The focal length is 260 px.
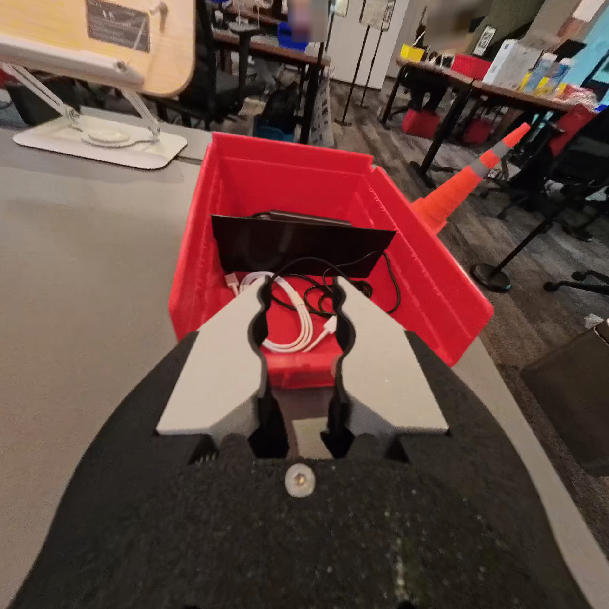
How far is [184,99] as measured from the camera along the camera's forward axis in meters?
1.322

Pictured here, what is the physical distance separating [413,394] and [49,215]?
438mm

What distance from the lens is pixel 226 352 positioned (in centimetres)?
8.4

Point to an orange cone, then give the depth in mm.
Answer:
[461, 187], 1628 mm

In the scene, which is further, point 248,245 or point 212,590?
point 248,245

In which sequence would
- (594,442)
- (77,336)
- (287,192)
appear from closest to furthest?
(77,336) → (287,192) → (594,442)

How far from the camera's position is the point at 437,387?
7.3 cm

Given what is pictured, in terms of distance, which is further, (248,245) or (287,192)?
(287,192)

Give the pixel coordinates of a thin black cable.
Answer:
[316, 290]

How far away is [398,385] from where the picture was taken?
0.073 metres

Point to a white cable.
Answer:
(306, 322)

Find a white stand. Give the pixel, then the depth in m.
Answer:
[99,141], 0.436 m

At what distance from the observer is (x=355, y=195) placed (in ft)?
1.238

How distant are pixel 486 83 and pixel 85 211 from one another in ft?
8.847

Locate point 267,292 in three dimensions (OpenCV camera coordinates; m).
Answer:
(-0.018, -0.006, 0.128)

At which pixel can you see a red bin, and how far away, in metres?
(428, 280), 0.236 metres

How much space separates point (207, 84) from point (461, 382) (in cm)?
165.3

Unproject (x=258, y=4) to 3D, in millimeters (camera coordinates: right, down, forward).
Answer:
(-333, -2151, 1833)

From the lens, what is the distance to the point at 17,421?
17.3 cm

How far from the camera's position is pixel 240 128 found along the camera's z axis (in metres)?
2.528

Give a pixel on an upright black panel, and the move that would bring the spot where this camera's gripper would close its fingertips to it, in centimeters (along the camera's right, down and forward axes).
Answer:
(296,247), offset (-0.8, -4.8, 12.9)

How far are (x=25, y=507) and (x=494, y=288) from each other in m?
1.894

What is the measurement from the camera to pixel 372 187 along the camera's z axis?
339 millimetres
